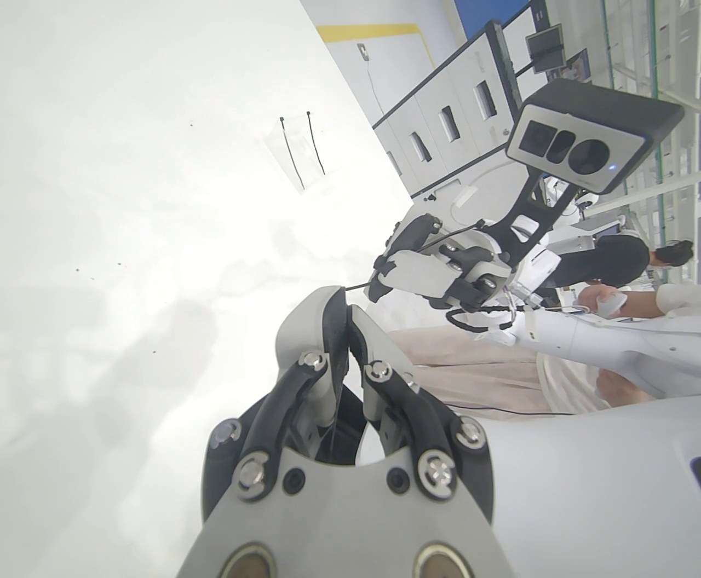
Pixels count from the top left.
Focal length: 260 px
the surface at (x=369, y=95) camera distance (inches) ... 73
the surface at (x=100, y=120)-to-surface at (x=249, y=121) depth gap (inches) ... 5
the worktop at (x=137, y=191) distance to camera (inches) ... 10
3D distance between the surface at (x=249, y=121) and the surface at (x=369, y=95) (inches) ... 80
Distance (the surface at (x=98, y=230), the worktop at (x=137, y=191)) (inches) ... 2
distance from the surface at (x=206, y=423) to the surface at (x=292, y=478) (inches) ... 10
